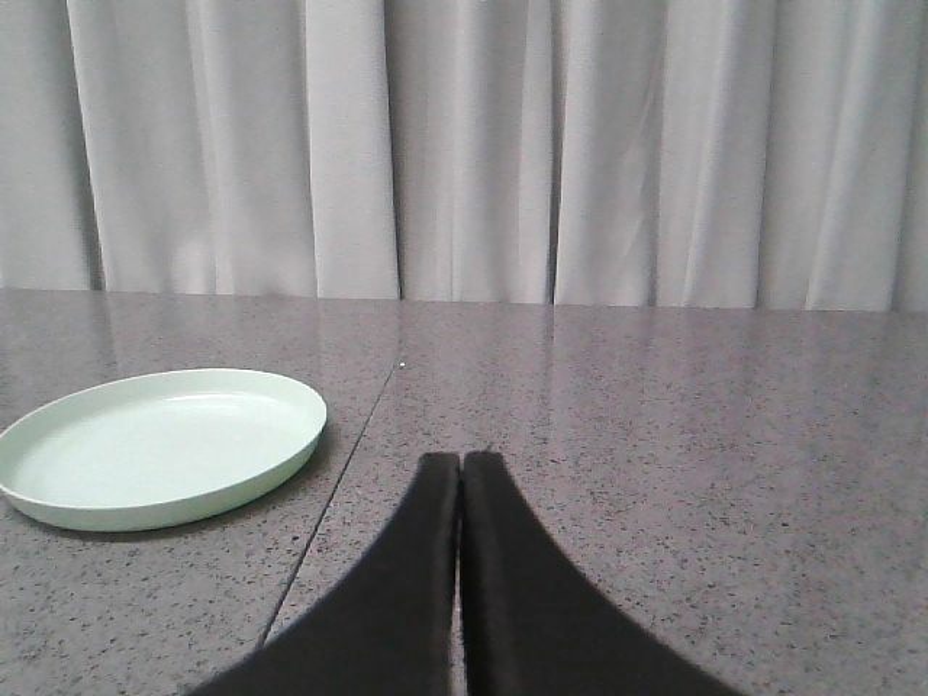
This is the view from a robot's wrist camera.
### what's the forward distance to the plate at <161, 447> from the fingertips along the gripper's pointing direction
29.2 centimetres

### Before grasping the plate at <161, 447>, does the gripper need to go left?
Yes

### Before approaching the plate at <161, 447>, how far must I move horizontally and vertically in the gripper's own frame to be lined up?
18.5 centimetres left and 16.3 centimetres down

